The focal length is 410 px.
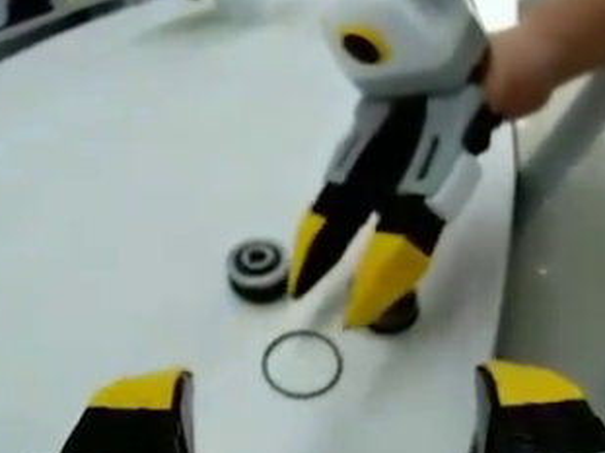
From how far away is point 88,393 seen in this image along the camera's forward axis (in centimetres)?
20.7

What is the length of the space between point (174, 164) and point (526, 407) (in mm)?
371

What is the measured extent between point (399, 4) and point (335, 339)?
7.25 inches

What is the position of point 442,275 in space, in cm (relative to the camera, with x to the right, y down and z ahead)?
(9.4, 3.4, 26.9)

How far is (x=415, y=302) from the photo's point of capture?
0.769 ft

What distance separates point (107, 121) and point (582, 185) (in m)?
0.527

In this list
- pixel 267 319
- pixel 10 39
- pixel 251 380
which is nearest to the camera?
pixel 251 380

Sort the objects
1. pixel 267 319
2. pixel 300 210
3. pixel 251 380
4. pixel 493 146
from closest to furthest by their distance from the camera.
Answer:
pixel 251 380 < pixel 267 319 < pixel 300 210 < pixel 493 146

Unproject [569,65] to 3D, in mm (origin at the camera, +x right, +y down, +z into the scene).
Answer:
(176, -103, 217)

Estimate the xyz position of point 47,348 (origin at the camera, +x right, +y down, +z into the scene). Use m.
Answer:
(-0.169, 0.085, 0.229)

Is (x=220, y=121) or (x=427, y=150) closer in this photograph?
(x=427, y=150)

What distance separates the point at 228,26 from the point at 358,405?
32.21 inches

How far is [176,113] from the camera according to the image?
475mm

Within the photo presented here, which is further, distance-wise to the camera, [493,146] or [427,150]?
[493,146]

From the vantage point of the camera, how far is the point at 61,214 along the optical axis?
0.334 m

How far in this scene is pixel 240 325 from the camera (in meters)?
0.246

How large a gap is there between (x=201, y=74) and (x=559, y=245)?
1.718ft

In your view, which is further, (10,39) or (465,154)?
(10,39)

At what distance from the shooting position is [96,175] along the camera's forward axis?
0.379m

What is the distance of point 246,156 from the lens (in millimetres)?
392

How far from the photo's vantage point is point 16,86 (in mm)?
641

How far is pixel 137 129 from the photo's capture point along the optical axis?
1.483 ft

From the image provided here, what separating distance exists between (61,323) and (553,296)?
353 mm
